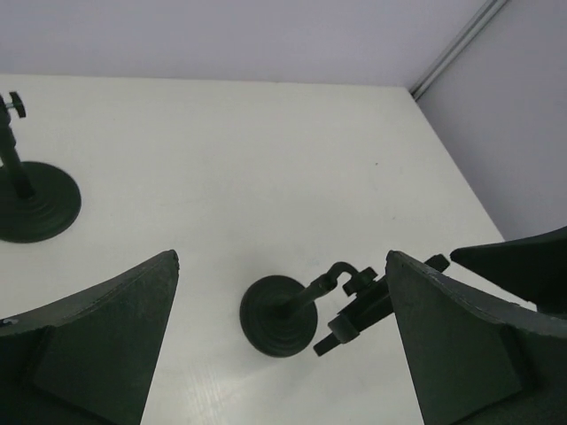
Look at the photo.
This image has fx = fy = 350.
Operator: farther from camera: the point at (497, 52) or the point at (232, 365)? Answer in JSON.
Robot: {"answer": "point at (497, 52)"}
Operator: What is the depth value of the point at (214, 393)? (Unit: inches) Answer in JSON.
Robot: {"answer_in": 16.2}
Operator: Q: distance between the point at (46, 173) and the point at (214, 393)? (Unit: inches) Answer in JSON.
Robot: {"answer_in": 13.8}
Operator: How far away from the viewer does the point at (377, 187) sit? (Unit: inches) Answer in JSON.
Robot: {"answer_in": 27.3}
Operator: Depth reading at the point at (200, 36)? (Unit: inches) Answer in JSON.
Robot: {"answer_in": 22.6}
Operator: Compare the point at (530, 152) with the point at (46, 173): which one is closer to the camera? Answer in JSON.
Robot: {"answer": "point at (46, 173)"}
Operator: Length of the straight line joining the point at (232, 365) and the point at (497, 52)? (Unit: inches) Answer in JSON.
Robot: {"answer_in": 33.4}
